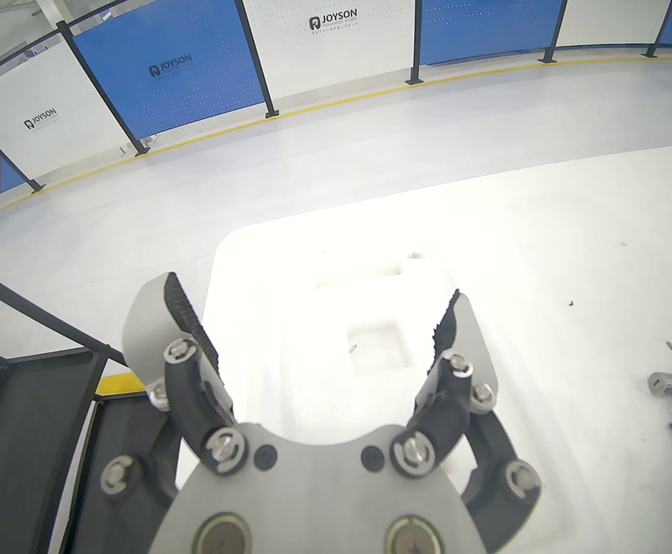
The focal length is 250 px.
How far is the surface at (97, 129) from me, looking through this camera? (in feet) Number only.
7.5

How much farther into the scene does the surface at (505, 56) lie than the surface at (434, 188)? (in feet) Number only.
6.3

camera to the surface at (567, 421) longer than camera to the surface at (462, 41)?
No.

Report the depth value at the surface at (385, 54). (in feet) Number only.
7.1

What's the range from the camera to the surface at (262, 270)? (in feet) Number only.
1.1

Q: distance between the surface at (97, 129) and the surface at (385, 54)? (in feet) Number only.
9.3

